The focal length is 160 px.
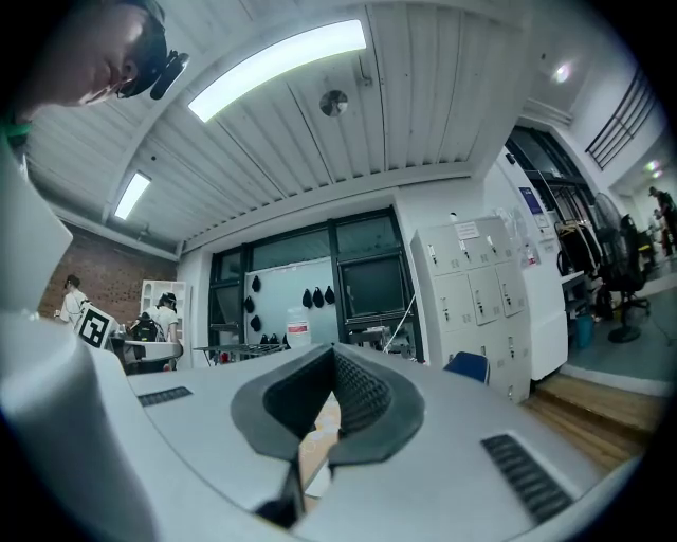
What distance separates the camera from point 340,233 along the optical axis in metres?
2.52

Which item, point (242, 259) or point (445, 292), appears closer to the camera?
point (445, 292)

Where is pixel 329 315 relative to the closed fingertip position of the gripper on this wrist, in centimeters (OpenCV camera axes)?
(-7.6, 64.1, 203.2)

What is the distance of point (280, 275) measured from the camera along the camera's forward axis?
2496 mm

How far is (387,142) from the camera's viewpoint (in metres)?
1.52

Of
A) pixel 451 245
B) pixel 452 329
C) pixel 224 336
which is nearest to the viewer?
pixel 452 329

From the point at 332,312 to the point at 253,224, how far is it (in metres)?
1.91

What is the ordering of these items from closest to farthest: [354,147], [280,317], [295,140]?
[295,140], [354,147], [280,317]

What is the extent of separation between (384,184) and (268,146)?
1.49m

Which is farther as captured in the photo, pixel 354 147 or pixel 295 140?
pixel 354 147

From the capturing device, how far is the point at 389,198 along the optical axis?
2.04m

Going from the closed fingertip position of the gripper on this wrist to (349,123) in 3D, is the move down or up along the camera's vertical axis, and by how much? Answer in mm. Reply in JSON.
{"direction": "up", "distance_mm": 1487}

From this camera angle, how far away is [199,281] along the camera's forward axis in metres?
2.63

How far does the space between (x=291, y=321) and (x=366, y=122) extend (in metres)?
2.23

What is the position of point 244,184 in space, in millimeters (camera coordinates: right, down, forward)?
(-1239, -1106, 1881)

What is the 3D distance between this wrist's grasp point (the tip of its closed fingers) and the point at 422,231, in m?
1.46

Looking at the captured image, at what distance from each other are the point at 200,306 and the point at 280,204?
2.53 m

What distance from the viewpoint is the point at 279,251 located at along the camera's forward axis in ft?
8.90

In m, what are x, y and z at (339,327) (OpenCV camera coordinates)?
(0.044, 0.788, 1.948)

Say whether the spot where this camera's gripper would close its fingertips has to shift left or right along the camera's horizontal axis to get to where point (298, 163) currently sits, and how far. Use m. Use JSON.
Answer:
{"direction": "left", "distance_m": 0.439}

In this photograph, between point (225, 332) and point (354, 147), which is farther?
point (225, 332)

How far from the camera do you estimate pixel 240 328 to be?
93.37 inches

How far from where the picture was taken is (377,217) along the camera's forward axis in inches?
93.78

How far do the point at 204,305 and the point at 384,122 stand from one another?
13.472 feet

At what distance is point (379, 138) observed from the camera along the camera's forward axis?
1.47 meters

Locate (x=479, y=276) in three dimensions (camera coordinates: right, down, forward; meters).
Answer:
(1.194, 0.093, 1.058)

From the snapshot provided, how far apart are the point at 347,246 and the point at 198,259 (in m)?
3.11
